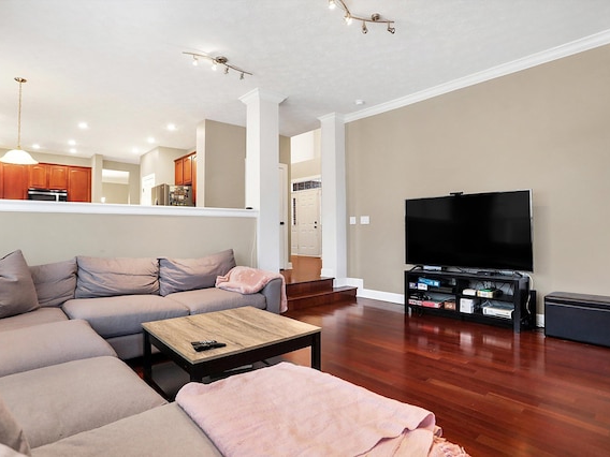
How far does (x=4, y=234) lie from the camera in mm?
3085

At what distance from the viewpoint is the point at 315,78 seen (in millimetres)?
4195

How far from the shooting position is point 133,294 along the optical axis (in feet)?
10.5

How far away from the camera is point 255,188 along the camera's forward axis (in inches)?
183

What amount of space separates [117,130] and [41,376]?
5.82 m

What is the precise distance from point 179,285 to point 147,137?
176 inches

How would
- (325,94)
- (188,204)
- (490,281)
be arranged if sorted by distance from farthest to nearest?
1. (188,204)
2. (325,94)
3. (490,281)

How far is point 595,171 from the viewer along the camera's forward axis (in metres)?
3.36

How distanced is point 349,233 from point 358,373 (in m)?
3.21

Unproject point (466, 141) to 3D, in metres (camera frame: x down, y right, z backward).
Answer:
(-1.05, 1.95, -4.25)

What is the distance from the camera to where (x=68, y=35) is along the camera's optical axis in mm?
3253

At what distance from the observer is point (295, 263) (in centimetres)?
784

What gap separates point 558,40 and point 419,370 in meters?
3.34

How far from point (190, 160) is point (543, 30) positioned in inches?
220

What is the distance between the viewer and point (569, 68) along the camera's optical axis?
138 inches

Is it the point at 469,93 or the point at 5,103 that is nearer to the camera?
the point at 469,93

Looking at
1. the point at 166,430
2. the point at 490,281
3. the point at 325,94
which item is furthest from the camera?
the point at 325,94

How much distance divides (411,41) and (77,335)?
360cm

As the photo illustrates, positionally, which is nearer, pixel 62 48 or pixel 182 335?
pixel 182 335

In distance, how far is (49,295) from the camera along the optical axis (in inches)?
113

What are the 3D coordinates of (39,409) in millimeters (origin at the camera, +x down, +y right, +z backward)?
(615, -903, -1204)

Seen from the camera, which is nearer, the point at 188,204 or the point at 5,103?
the point at 5,103

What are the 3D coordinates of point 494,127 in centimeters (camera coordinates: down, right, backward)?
(-116, 216, -402)
